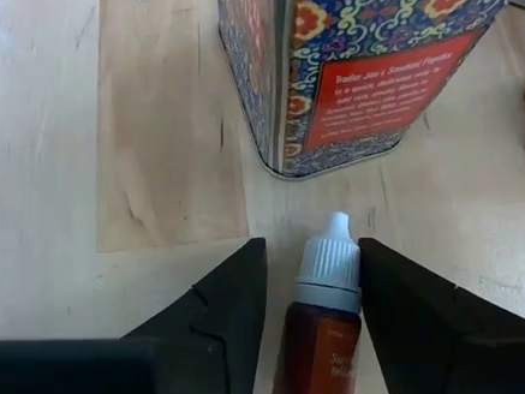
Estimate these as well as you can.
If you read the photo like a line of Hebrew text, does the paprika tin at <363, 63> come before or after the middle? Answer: before
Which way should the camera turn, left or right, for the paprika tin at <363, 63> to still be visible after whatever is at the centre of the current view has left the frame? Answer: right
